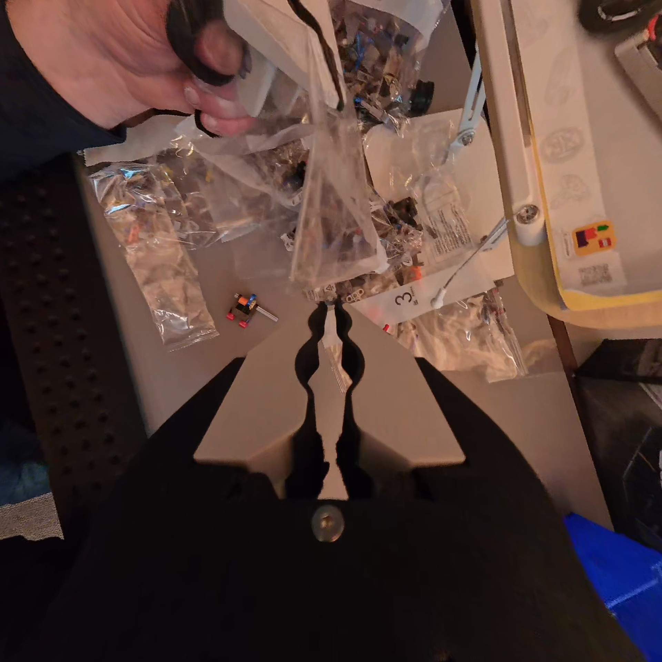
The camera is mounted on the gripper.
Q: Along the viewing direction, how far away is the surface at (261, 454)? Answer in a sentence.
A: In camera coordinates, the surface at (261, 454) has a depth of 6.4 cm.
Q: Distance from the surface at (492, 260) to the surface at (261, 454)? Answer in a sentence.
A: The distance separating the surface at (261, 454) and the surface at (492, 260) is roughly 38.0 cm.
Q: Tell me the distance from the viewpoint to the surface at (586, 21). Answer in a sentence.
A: The picture puts the surface at (586, 21) at a depth of 14.9 cm.
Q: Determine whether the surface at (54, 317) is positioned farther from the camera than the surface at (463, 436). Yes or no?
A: yes
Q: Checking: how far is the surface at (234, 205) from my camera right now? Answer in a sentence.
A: The camera sees the surface at (234, 205) at a depth of 32.1 cm.
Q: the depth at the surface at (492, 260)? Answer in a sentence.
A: Relative to the camera, the surface at (492, 260) sits at a depth of 35.1 cm.
